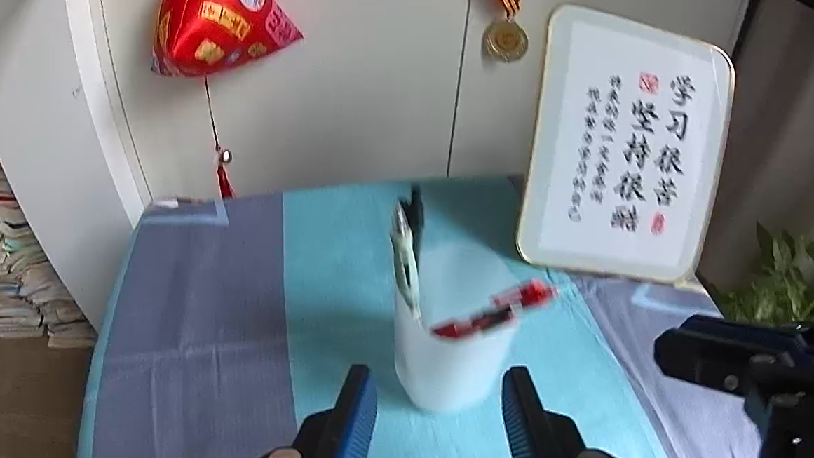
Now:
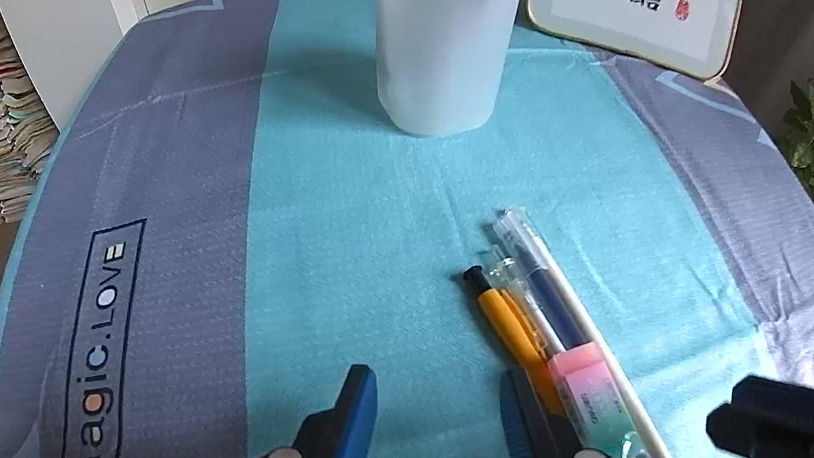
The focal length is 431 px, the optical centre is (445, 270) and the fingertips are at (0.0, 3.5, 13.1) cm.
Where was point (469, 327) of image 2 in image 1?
out of view
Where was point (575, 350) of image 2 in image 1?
out of view
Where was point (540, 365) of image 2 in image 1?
out of view
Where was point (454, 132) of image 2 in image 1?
[464, 408]
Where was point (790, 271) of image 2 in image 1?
out of view
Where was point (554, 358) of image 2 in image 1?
out of view
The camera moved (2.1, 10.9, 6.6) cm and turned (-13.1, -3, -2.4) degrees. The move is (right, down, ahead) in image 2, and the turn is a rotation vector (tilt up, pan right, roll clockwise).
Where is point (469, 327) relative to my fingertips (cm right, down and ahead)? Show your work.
In image 1: out of view, so can't triangulate
Depth by eye: about 17.9 cm
Right of the camera = (x - centre x) * depth / focal length = (469 - 445) * 17.9 / 431 = 1.0 cm
Down from the camera = (y - centre y) * depth / focal length = (327 - 270) * 17.9 / 431 = 2.4 cm
Offset = (right, down, depth) - fingertips = (1.0, 2.4, 17.9) - (0.0, 3.5, 13.1) = (1.0, -1.1, 4.8) cm
Between the fingers? no
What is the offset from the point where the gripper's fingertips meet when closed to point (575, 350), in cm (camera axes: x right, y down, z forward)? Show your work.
In image 1: out of view, so can't triangulate
Depth by eye: about 15.7 cm
Right of the camera: about 5.0 cm
Down from the camera: about 3.0 cm
Offset = (right, down, depth) - fingertips = (5.0, 3.0, 15.7) - (0.0, 3.5, 13.1) = (5.0, -0.5, 2.6) cm
Between the fingers? no
